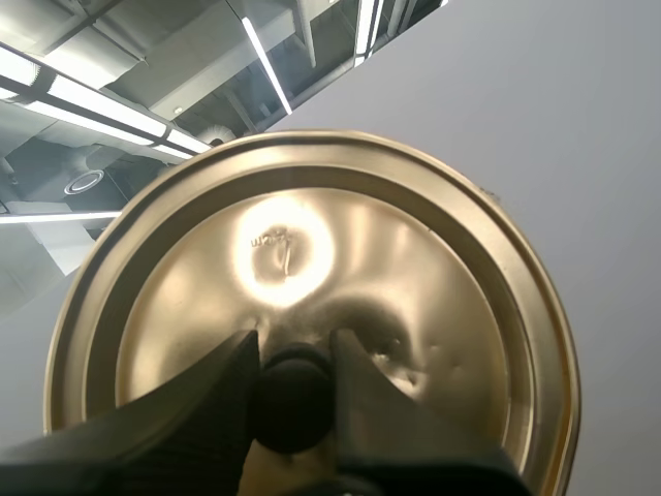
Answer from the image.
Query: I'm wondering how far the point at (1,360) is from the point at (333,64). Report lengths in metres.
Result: approx. 2.99 m
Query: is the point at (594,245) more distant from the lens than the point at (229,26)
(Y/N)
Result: N
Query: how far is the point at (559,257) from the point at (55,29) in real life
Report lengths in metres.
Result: approx. 2.18 m
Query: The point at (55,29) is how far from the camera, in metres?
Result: approx. 1.72 m
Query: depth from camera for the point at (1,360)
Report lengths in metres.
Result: approx. 0.39 m
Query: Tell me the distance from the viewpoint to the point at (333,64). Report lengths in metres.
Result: approx. 2.97 m
